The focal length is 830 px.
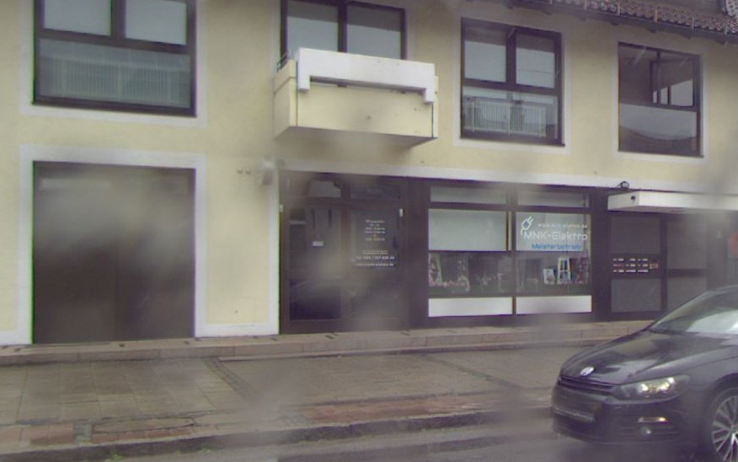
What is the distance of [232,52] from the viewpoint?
14282 mm

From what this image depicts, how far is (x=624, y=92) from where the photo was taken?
2022cm

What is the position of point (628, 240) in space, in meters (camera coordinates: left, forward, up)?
(-5.28, 16.34, -0.18)

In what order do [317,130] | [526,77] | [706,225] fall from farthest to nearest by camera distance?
[706,225]
[526,77]
[317,130]

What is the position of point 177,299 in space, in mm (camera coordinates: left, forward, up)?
(2913, 13975, -1043)

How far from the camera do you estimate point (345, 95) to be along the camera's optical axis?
44.2 ft

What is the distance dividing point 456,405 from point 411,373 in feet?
15.5

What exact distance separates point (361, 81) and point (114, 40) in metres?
3.69

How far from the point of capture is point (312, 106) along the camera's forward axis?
1332 centimetres

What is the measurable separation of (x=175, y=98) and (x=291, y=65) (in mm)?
2055

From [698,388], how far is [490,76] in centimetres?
1040

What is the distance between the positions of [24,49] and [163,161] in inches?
92.2

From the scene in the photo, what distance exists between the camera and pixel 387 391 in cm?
953

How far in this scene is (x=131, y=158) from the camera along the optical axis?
544 inches

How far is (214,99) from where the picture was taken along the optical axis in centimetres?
1417

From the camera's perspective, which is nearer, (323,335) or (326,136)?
(323,335)

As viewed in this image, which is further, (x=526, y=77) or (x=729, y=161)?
(x=729, y=161)

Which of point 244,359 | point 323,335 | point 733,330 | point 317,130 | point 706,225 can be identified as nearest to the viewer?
point 733,330

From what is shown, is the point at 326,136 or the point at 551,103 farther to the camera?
the point at 551,103

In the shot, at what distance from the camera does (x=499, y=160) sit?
1561 cm

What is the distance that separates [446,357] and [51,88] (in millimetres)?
7025

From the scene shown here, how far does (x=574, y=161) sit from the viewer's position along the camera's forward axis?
1610cm

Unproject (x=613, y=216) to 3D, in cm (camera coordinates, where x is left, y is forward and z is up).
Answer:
(-491, 1617, 30)
